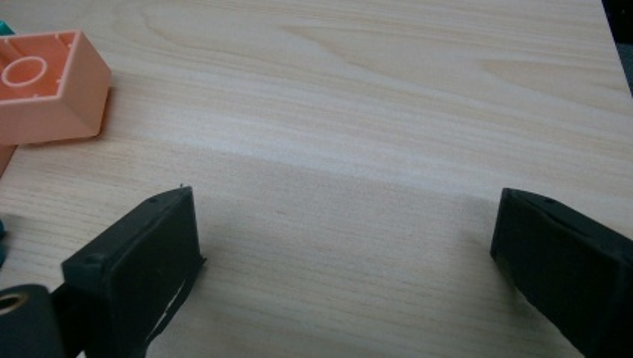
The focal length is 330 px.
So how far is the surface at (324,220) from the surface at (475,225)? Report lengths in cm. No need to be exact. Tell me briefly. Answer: The surface at (475,225) lies at a distance from the surface at (324,220) of about 5 centimeters.
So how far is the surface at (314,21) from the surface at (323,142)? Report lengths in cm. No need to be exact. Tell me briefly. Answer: The surface at (323,142) lies at a distance from the surface at (314,21) of about 7 centimeters.
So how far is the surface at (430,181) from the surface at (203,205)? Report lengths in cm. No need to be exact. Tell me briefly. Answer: The surface at (203,205) lies at a distance from the surface at (430,181) of about 8 centimeters.
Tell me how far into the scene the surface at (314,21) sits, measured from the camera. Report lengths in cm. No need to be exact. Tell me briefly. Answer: In camera coordinates, the surface at (314,21) has a depth of 15 centimeters.
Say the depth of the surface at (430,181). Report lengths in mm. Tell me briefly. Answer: From the lens, the surface at (430,181) is about 110 millimeters away.
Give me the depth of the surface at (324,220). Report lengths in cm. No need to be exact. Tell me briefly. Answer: The surface at (324,220) has a depth from the camera of 10 centimeters.
